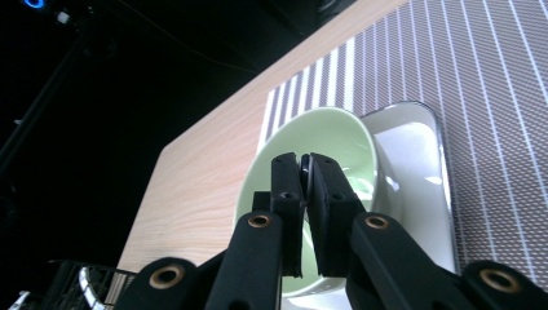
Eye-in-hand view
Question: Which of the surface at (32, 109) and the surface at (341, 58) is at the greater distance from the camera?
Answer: surface at (32, 109)

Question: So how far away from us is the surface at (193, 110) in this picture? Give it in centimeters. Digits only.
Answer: 154.5

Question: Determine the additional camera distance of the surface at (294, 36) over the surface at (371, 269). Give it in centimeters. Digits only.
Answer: 149.7

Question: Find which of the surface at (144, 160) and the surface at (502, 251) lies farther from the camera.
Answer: surface at (144, 160)

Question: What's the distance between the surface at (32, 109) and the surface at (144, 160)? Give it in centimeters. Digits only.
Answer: 44.6

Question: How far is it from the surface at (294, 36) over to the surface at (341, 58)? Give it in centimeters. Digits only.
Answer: 136.1

